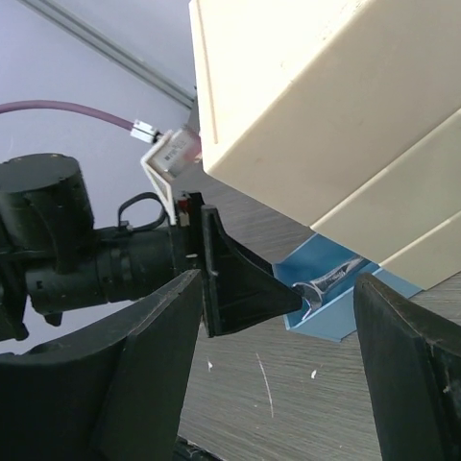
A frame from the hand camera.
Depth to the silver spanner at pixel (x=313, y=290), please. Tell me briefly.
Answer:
Somewhere near 13.5 inches.
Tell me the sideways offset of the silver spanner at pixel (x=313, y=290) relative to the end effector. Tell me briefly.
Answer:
It comes to 1.2 inches right.
